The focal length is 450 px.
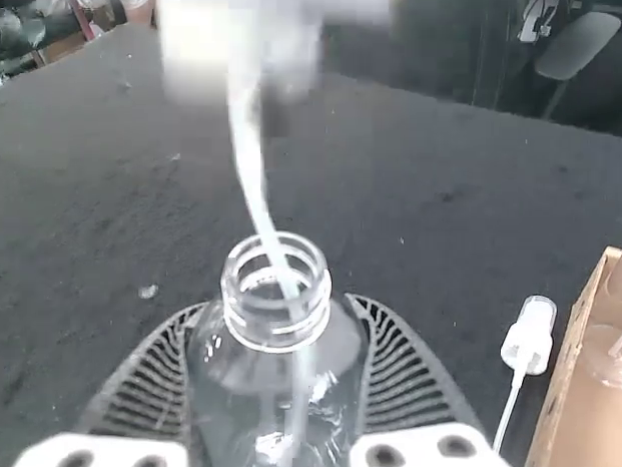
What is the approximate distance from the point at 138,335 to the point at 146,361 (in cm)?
19.4

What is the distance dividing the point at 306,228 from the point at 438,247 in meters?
0.093

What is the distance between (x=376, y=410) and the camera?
9.2cm

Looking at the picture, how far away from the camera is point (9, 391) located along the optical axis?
261mm

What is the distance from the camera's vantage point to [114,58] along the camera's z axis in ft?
1.742

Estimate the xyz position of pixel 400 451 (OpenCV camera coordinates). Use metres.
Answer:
(0.015, 0.037, 0.078)

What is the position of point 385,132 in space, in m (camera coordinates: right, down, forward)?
(0.066, -0.090, 0.407)

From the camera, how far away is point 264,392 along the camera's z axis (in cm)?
10.1

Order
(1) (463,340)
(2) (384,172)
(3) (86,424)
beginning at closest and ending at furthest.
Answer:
(3) (86,424) < (1) (463,340) < (2) (384,172)

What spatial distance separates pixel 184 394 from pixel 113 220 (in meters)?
0.281

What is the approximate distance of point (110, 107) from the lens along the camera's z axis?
0.459m

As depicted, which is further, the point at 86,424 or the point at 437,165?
the point at 437,165

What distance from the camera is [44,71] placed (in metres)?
0.528

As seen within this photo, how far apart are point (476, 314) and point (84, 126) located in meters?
0.390

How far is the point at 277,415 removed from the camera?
10.2cm

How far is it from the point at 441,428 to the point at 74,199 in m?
0.361

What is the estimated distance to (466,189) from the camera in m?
0.354

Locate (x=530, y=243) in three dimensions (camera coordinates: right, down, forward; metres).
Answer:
(0.150, 0.006, 0.315)

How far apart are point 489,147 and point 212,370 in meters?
0.347

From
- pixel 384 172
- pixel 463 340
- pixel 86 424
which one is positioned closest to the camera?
pixel 86 424

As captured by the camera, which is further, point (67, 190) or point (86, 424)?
point (67, 190)

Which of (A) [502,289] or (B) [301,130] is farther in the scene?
(B) [301,130]

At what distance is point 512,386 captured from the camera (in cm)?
24.1
